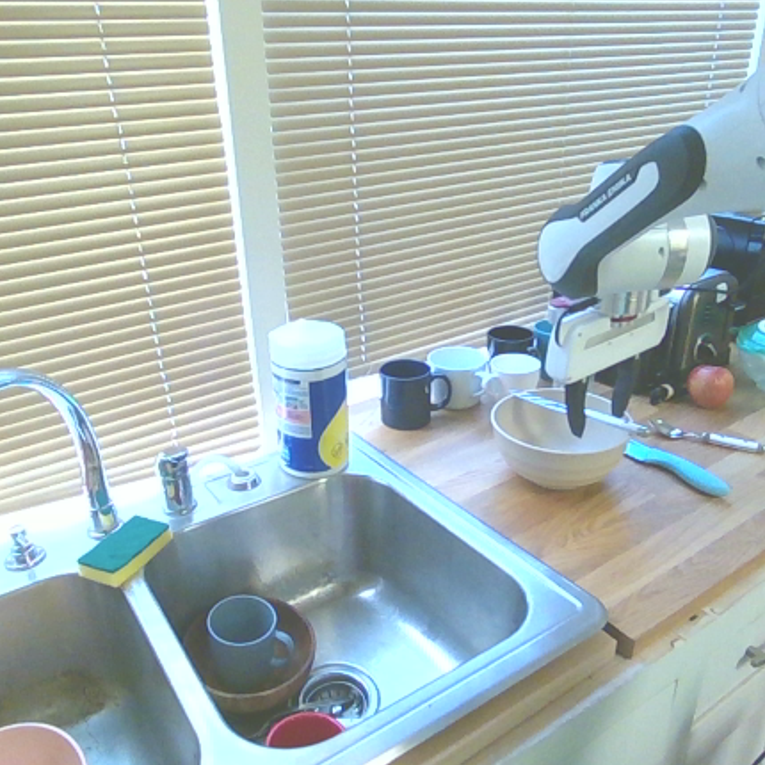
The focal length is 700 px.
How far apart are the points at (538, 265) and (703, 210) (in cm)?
20.0
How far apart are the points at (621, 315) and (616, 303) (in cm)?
1.8
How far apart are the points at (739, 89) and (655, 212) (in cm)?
10.5
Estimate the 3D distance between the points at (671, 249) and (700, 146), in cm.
18.0
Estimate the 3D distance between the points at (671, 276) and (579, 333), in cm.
13.2
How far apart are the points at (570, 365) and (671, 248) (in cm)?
18.6
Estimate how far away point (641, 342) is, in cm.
90.7
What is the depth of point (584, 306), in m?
0.84
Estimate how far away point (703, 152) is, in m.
0.54
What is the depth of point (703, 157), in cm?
54.1
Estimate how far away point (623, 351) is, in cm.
89.1
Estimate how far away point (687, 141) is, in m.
0.55
